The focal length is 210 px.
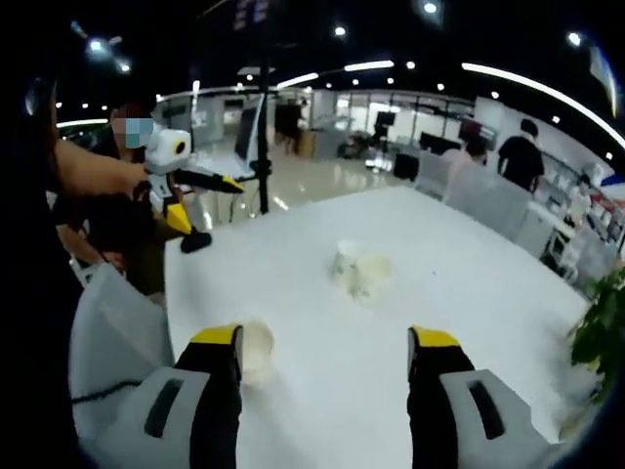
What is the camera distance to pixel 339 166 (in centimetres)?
477.2

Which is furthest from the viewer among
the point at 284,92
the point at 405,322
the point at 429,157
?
the point at 284,92

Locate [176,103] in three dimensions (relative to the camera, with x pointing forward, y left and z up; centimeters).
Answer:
(390.7, 429.6, 393.5)

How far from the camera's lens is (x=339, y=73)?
4439mm

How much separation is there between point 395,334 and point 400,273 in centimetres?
18.4

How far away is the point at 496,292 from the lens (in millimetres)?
415

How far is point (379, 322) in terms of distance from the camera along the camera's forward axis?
13.93 inches

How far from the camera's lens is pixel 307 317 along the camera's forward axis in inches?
14.04

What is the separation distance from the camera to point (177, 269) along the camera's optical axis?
41.5cm

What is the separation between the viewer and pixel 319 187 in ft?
11.348

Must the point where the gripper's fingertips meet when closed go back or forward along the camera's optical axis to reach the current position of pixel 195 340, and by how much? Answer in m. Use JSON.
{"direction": "back", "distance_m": 0.051}

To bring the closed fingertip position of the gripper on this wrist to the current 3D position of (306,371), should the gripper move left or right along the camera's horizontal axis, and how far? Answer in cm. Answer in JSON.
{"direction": "left", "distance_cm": 3.7}

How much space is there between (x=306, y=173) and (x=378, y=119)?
214.0 centimetres

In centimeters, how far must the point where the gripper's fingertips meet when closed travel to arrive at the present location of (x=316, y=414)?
20.3

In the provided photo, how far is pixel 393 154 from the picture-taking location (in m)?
4.846

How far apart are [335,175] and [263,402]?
4.155 m

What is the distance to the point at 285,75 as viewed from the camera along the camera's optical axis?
4.371 metres

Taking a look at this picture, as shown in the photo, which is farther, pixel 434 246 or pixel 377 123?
pixel 377 123

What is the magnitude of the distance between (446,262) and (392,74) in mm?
5886

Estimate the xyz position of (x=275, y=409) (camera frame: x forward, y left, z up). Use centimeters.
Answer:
(20.5, 6.5, -23.7)

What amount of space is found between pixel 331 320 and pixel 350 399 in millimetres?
150

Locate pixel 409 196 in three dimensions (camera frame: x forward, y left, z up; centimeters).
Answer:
(97.4, -43.9, 20.7)

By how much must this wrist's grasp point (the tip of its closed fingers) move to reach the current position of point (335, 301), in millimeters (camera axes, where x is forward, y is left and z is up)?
(268, -13, -71)

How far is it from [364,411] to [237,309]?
0.932 ft

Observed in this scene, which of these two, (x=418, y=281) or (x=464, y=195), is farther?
(x=464, y=195)

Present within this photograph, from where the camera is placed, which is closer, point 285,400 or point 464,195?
point 285,400

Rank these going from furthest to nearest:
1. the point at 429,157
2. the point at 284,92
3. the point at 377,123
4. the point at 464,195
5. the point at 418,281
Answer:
the point at 284,92 > the point at 377,123 > the point at 429,157 > the point at 464,195 > the point at 418,281
